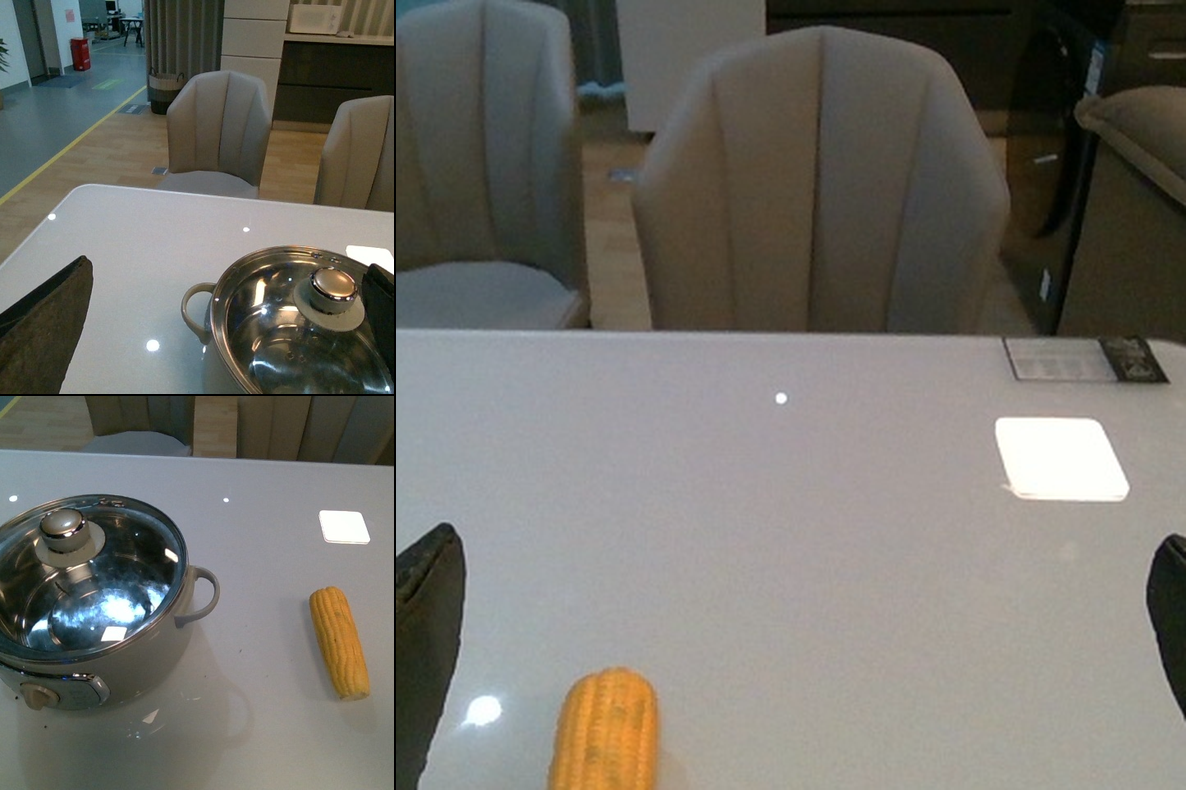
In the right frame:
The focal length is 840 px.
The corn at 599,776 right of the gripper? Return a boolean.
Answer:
False
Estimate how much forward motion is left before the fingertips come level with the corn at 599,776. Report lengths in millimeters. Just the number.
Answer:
161
